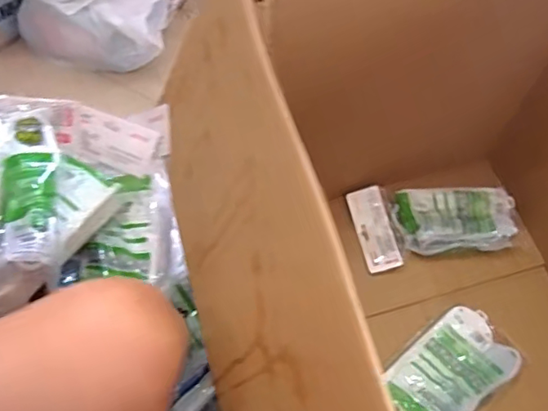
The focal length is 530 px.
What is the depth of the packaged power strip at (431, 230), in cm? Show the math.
Opposite edges: (355, 231), (514, 201)
Physical size ≈ 26.7 cm
Apparent size = √((514 - 355)² + (231 - 201)²) = 162 px
Distance from the camera = focal length · physical size / apparent size = 530 · 26.7 / 162 = 87.4 cm
